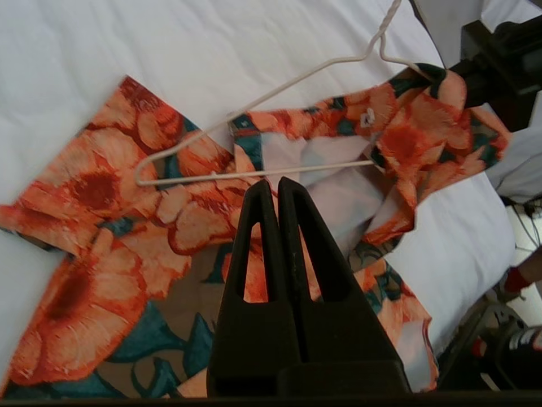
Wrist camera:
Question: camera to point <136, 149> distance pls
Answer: The depth of point <136, 149> is 302mm.

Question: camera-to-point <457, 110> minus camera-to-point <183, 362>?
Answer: The front-to-back separation from point <183, 362> back to point <457, 110> is 63mm.

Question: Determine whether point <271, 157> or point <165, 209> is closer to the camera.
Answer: Depth-wise, of point <271, 157> and point <165, 209>, the nearer is point <165, 209>.

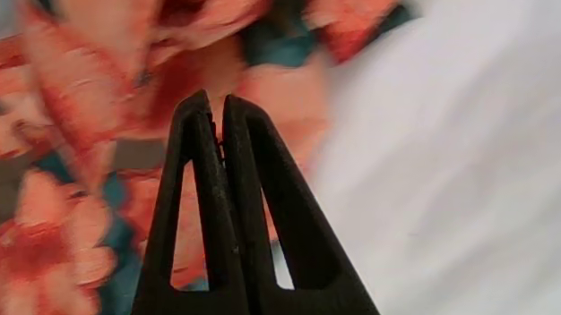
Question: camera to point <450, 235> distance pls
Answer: The depth of point <450, 235> is 299mm.

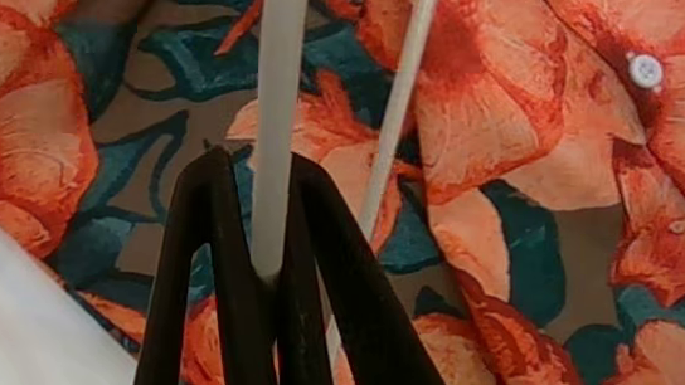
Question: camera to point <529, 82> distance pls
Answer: The depth of point <529, 82> is 306mm.

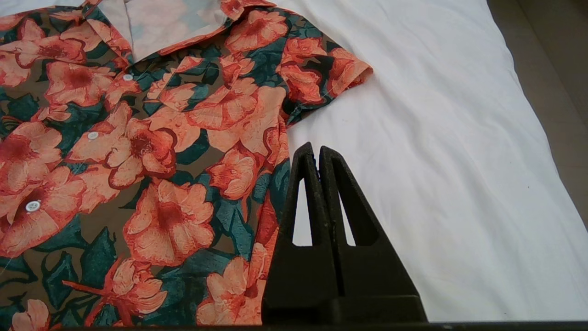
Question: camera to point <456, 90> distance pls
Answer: The depth of point <456, 90> is 400mm.

